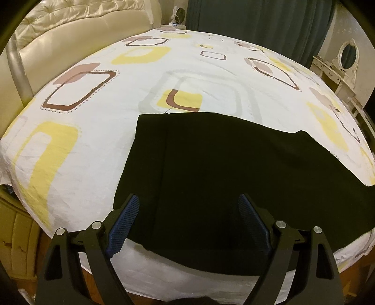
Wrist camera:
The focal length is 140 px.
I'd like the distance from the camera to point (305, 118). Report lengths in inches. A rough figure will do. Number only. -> 12
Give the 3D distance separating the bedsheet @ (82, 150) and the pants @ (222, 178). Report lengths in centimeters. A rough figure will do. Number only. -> 22
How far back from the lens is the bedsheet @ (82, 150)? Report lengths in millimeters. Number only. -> 184
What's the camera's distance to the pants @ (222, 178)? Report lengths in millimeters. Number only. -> 156
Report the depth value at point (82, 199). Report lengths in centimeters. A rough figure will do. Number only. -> 14
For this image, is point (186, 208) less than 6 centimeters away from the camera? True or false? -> False.
